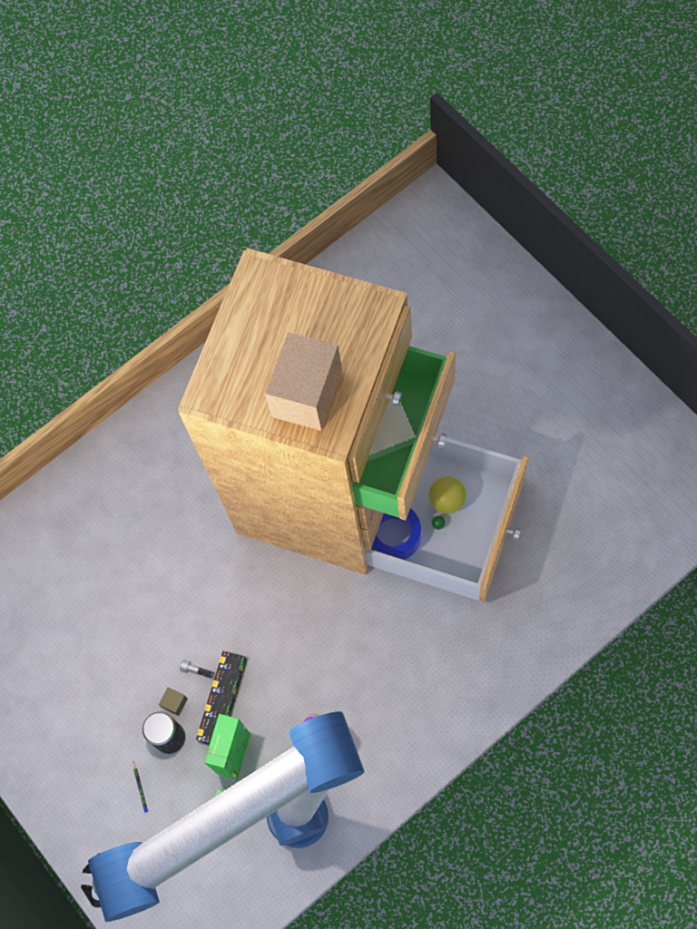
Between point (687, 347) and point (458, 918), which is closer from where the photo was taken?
point (687, 347)

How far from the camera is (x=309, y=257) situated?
3176 millimetres

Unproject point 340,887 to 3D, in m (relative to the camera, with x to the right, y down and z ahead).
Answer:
(-0.019, 1.026, 3.353)

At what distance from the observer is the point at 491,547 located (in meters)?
2.813

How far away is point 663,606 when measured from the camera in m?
3.538

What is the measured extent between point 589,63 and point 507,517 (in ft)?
6.194

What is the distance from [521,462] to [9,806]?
4.125 feet

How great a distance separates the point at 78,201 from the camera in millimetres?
4067

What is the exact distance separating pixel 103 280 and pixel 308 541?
4.822ft

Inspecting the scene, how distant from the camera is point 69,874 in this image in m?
2.753

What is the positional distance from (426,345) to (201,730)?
982mm

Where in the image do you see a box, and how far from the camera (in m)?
[221,693], 2.821 m

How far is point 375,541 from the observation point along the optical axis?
113.55 inches

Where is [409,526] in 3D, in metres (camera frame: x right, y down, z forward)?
(0.130, 0.132, 2.940)

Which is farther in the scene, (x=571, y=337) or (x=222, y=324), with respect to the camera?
(x=571, y=337)

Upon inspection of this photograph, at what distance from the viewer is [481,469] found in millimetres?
2974

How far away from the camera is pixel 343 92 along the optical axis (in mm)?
4137

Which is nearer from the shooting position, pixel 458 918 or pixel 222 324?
pixel 222 324
